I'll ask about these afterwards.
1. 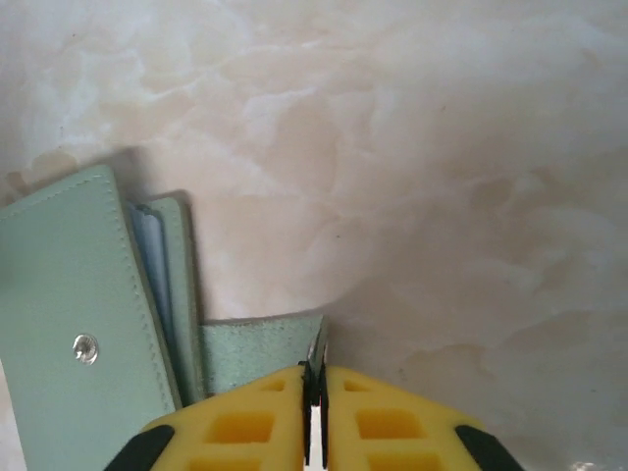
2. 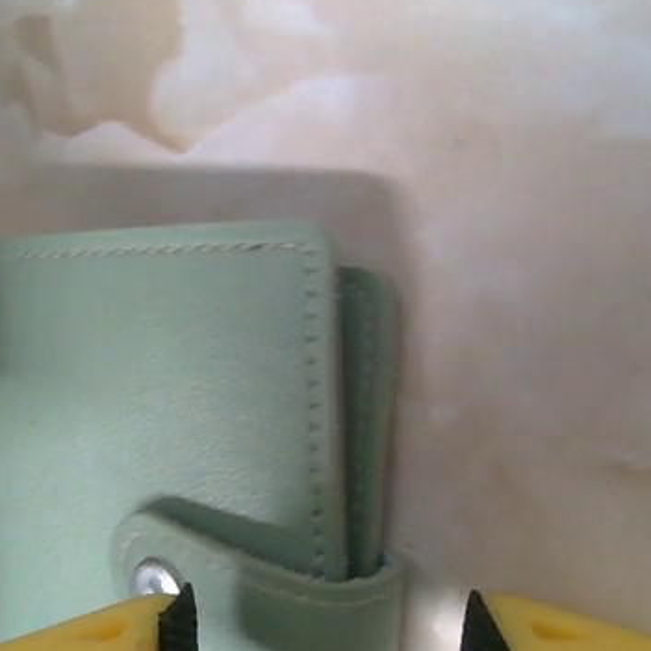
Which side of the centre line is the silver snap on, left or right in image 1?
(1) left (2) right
(1)
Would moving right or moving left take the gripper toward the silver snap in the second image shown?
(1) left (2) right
(1)
